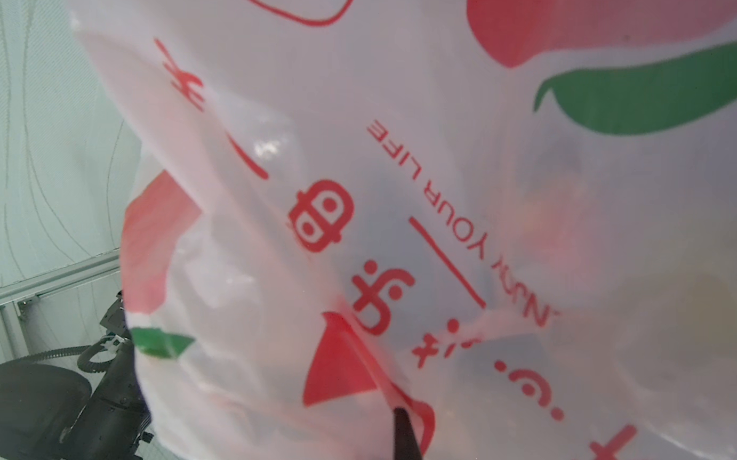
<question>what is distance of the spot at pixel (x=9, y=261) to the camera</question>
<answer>Approx. 609 mm.</answer>
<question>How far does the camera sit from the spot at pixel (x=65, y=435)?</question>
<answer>Approx. 326 mm.</answer>
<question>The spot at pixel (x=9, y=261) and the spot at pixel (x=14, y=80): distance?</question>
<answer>Approx. 323 mm.</answer>
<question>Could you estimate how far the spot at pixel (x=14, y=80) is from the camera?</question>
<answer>Approx. 435 mm.</answer>
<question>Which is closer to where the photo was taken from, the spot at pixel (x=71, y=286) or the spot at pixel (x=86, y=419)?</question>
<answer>The spot at pixel (x=86, y=419).</answer>
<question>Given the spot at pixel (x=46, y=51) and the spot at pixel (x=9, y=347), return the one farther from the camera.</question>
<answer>The spot at pixel (x=9, y=347).</answer>
